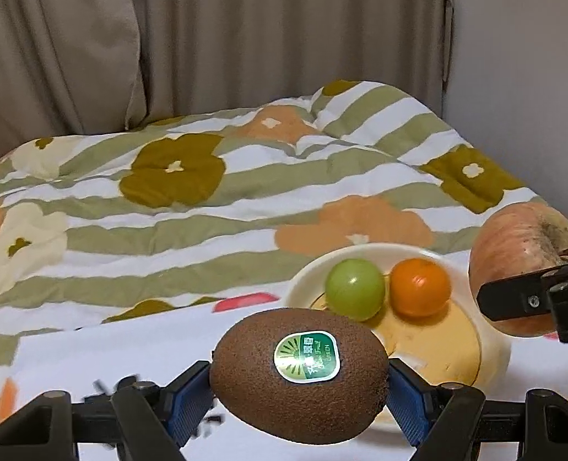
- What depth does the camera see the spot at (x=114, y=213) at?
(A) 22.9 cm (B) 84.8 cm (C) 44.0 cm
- B
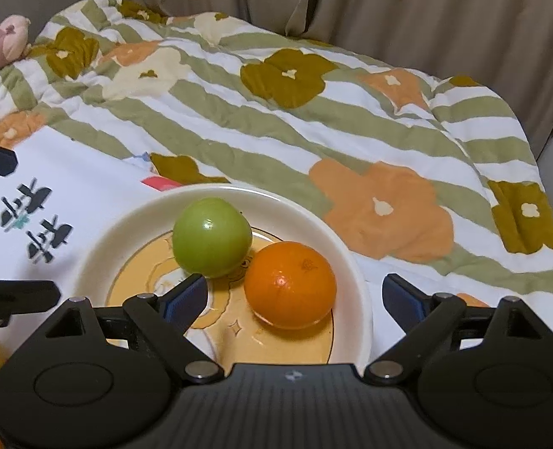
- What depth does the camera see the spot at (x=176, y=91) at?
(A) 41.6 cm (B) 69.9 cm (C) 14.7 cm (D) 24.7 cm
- B
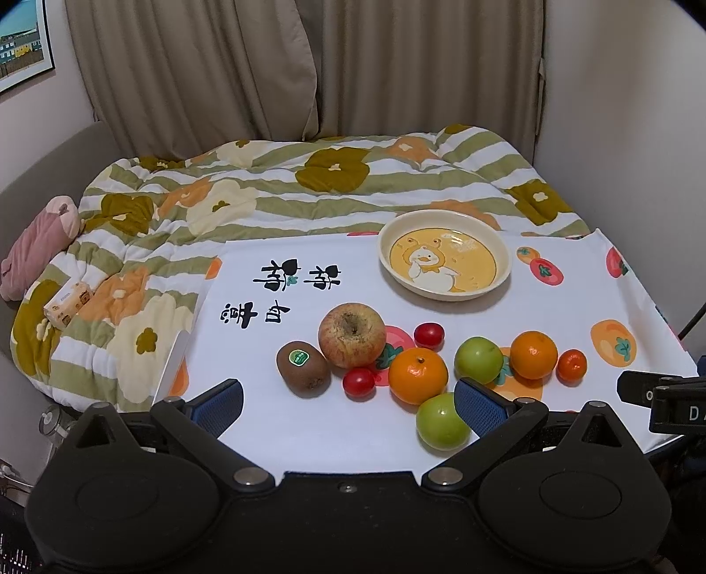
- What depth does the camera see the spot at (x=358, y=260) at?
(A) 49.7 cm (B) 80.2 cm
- A
